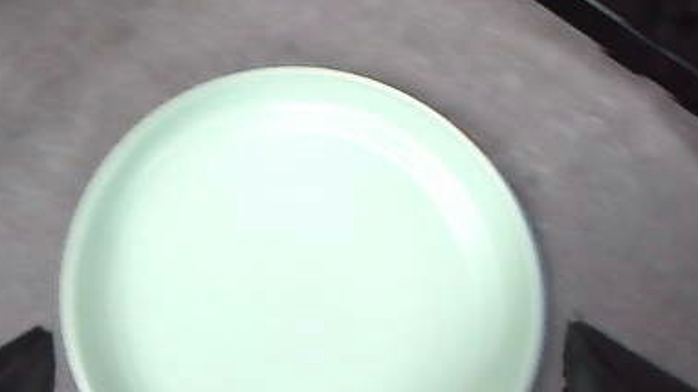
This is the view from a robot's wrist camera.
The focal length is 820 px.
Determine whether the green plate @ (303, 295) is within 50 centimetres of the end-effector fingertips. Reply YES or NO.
YES
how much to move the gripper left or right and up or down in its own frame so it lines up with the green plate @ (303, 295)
0.3 centimetres to the left, then 12.4 centimetres down
